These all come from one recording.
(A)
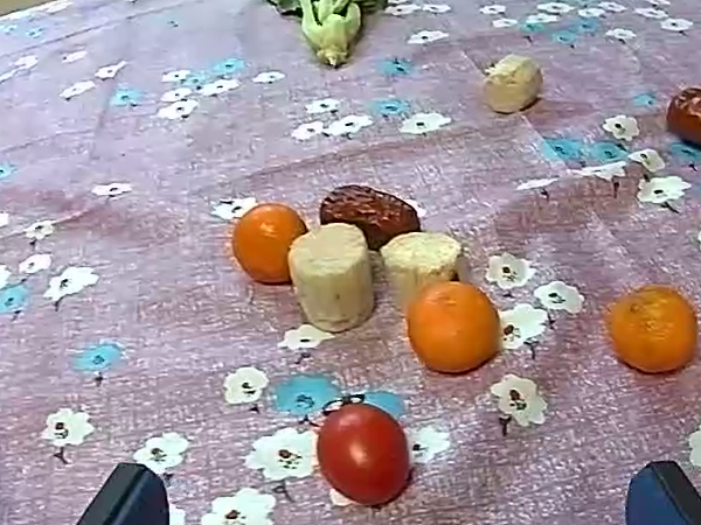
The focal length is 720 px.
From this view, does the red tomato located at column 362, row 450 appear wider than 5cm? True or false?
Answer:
false
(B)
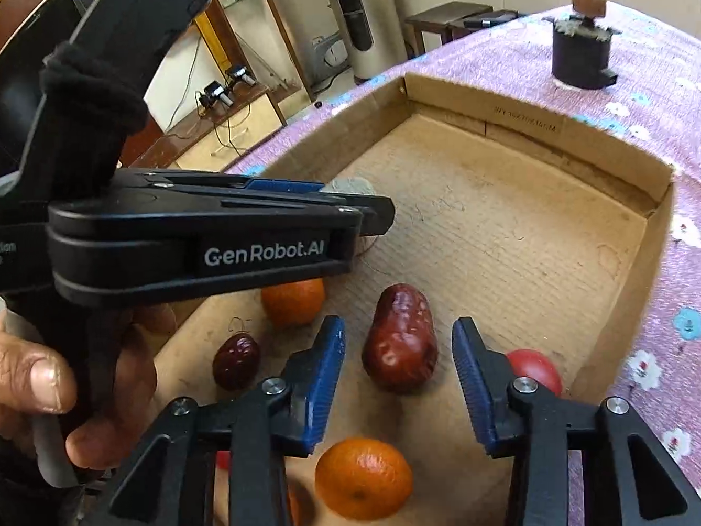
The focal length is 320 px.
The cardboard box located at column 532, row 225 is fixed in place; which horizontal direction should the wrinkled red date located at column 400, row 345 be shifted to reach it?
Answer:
right
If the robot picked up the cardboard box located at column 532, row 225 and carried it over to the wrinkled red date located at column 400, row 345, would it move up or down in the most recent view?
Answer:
down
